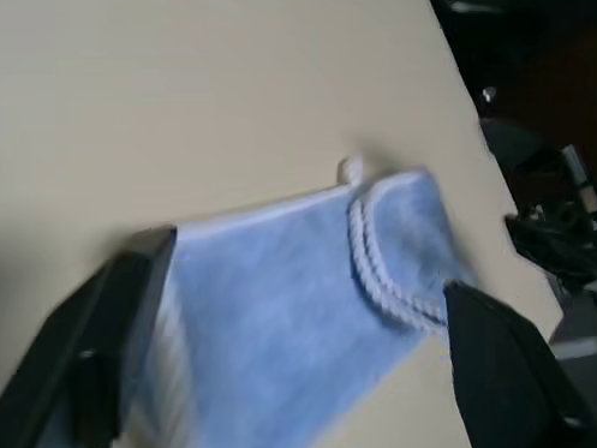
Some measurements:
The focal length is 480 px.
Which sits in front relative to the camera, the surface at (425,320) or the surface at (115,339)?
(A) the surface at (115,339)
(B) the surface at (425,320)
A
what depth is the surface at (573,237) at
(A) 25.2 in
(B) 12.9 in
B
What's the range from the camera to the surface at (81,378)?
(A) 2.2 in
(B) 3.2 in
B
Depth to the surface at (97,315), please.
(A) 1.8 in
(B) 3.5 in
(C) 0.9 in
B
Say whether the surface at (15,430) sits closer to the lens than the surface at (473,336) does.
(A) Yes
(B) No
A
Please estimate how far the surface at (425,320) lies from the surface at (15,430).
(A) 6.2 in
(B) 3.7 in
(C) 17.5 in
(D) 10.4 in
D
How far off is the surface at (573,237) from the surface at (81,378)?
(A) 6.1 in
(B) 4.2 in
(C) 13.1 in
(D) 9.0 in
C
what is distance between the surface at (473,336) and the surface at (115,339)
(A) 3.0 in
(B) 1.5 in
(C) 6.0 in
A
